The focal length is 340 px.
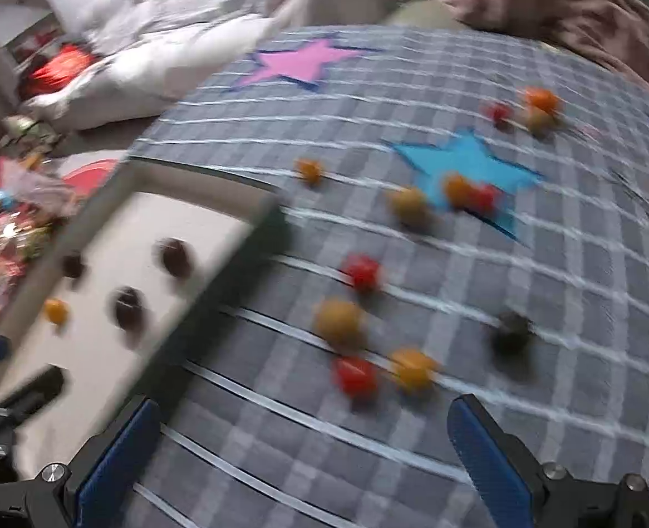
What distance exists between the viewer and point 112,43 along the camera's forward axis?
1.692 m

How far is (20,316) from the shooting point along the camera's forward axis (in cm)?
23.4

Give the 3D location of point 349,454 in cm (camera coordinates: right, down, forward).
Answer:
(1.4, 9.2, 14.8)

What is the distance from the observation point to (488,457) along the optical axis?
75mm

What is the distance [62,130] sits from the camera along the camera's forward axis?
1885 mm

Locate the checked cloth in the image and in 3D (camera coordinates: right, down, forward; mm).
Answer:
[367, 478], at (22, 101, 140)

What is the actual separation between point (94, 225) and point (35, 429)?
0.673 feet

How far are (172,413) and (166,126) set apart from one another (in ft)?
1.212

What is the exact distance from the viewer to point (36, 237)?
0.513 m

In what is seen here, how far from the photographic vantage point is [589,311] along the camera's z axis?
0.162m

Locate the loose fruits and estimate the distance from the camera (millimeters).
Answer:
(356,333), 171 millimeters

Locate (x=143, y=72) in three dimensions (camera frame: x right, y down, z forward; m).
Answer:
(-0.773, -0.879, 1.193)

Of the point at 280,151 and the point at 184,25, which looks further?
the point at 184,25

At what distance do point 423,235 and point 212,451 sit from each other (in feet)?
0.597

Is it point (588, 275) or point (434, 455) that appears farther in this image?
point (588, 275)

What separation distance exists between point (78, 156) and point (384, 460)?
2671 mm

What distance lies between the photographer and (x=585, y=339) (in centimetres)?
15.3

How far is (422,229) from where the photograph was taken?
0.219 m

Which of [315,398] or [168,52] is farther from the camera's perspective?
[168,52]
